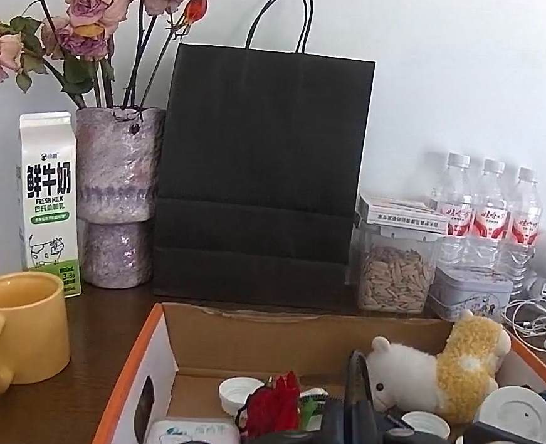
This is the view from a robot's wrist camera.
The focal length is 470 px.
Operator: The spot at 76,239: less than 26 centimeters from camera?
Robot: Nope.
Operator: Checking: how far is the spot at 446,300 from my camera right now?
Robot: That's 60.2 centimeters.
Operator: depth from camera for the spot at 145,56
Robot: The depth is 63.6 centimeters.
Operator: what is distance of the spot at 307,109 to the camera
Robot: It's about 56.9 centimeters away.
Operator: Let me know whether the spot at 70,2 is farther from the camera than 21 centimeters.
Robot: Yep.
